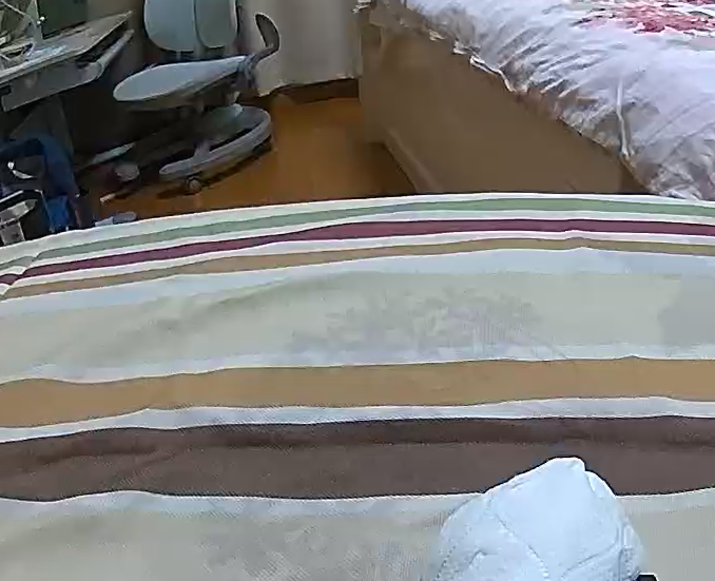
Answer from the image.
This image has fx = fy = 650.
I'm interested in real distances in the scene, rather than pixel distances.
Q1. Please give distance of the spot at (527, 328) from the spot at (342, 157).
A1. about 1938 millimeters

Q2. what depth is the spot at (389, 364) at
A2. about 218 millimeters

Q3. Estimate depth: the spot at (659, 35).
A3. about 633 millimeters

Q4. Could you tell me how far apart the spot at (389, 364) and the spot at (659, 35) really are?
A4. about 609 millimeters

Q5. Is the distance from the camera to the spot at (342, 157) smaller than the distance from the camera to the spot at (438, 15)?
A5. no

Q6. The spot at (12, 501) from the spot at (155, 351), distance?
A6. about 81 millimeters

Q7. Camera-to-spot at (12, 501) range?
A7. about 192 millimeters

